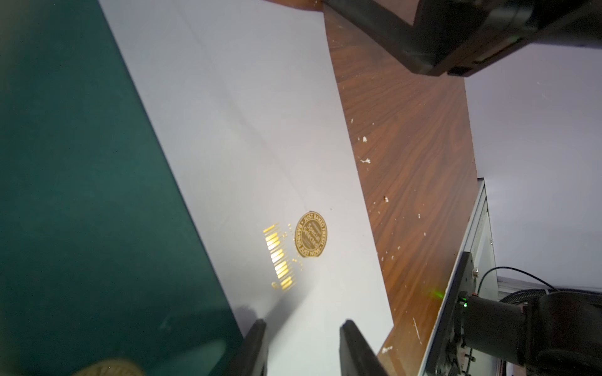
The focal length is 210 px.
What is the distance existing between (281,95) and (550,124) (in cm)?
46.8

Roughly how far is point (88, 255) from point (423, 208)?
264 millimetres

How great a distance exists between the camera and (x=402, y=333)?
0.20m

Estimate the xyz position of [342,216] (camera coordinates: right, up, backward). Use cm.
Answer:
(2.7, -0.8, -14.0)

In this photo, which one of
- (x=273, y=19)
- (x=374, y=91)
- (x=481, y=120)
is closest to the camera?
(x=273, y=19)

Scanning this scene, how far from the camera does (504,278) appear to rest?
1.701 ft

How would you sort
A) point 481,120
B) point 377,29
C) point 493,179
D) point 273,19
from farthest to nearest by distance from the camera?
point 493,179, point 481,120, point 377,29, point 273,19

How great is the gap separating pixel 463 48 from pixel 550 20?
0.03 m

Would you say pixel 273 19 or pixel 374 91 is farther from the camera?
pixel 374 91

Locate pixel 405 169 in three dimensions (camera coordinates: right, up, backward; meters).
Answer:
(0.102, 0.032, -0.206)

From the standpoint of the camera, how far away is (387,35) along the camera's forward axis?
0.418 feet

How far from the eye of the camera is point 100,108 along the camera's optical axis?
64 mm

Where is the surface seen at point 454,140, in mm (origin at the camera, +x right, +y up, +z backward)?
(232, 91, -319)

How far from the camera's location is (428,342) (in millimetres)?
242

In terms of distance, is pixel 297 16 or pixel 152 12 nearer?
pixel 152 12

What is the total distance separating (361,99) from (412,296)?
182 mm

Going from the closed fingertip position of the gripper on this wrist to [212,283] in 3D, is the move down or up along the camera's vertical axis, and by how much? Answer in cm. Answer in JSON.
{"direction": "up", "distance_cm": 2.1}

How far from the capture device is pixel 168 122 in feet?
0.24

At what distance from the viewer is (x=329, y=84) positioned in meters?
0.13

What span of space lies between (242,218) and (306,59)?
0.09 m

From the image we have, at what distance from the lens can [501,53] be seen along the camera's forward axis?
98 mm

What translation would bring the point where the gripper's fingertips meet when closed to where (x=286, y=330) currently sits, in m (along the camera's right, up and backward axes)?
(-0.008, -0.009, -0.013)

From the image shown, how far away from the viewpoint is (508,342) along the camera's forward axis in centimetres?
24.1

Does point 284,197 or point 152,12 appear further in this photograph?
point 284,197

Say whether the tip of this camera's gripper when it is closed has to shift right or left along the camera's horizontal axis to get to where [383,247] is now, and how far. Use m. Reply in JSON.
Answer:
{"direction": "right", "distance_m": 0.068}

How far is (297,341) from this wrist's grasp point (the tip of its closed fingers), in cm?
2.5

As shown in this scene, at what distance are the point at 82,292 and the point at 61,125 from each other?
0.146 ft
